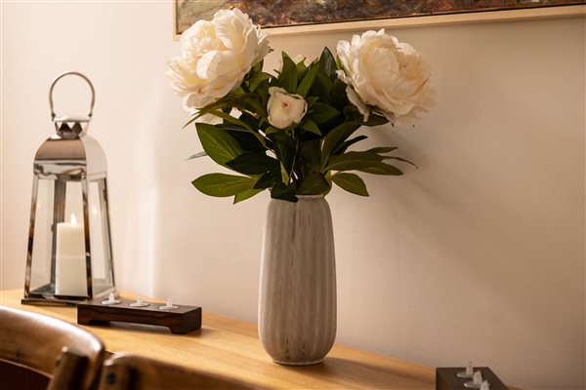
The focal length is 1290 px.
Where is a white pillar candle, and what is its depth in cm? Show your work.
Pixel: (70, 259)
Edges: (71, 214), (71, 294)
Size in pixels = 294 - 214 = 80 px
Physical size: about 15.5 cm
Depth = focal length * physical size / size in pixels = 1290 * 15.5 / 80 = 249.9 cm
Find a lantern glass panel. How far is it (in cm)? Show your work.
Pixel: (100, 237)
Edges: (96, 179), (103, 292)
Size in pixels = sqrt((103 - 96)^2 + (292 - 179)^2) = 113 px
Physical size: about 22.1 cm
Depth = focal length * physical size / size in pixels = 1290 * 22.1 / 113 = 252.3 cm
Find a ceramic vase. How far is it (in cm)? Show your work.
Pixel: (298, 282)
Edges: (296, 364), (300, 196)
Size in pixels = sqrt((300 - 296)^2 + (364 - 196)^2) = 168 px
Physical size: about 27.0 cm
Depth = focal length * physical size / size in pixels = 1290 * 27.0 / 168 = 207.3 cm
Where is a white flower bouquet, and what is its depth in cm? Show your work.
Pixel: (294, 108)
Edges: (183, 102), (425, 110)
Size in pixels = sqrt((425 - 183)^2 + (110 - 102)^2) = 242 px
Physical size: about 38.5 cm
Depth = focal length * physical size / size in pixels = 1290 * 38.5 / 242 = 205.2 cm
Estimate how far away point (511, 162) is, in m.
2.058
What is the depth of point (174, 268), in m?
2.566
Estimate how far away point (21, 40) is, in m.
2.858
